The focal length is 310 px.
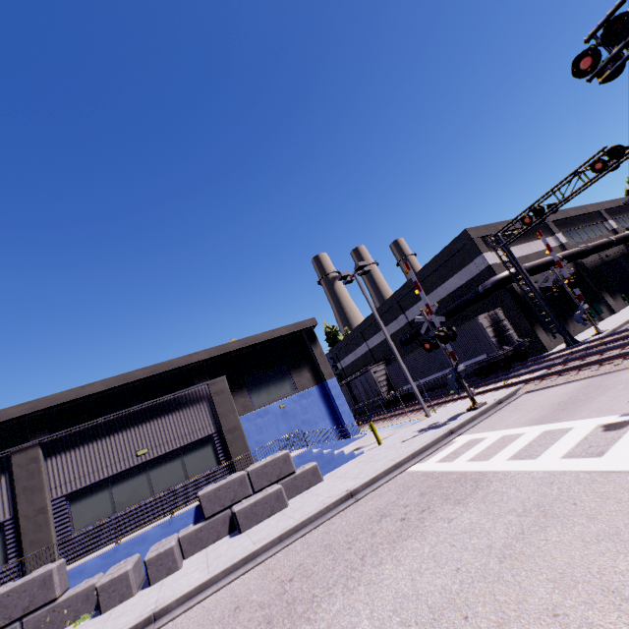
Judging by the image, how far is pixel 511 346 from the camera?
20.7m

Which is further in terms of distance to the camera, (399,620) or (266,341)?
(266,341)

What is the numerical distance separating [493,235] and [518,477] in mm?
19456

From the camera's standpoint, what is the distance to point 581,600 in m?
3.44

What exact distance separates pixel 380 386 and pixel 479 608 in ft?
97.0

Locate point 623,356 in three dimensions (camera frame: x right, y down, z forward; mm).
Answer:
(11402, 1541, 11602)

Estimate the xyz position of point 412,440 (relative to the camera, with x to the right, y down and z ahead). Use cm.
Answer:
(429, 554, 1380)

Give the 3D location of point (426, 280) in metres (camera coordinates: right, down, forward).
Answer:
(10.76, -3.27, 30.34)

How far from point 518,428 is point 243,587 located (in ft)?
29.7

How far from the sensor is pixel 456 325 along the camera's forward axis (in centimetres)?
2859

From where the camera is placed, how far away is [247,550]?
9.12 m

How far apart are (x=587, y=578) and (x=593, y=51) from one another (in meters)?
12.4

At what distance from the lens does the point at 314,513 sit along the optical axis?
9.84m

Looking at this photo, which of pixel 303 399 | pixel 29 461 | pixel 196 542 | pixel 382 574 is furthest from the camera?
pixel 303 399

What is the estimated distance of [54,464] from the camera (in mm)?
13352

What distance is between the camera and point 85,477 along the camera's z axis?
13500 mm

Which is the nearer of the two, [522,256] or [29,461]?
[29,461]

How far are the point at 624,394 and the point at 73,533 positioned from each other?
19897mm

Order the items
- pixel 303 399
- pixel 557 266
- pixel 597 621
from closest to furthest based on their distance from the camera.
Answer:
1. pixel 597 621
2. pixel 557 266
3. pixel 303 399

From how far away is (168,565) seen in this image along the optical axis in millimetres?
10359

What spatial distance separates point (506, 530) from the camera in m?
5.21

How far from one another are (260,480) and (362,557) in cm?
770
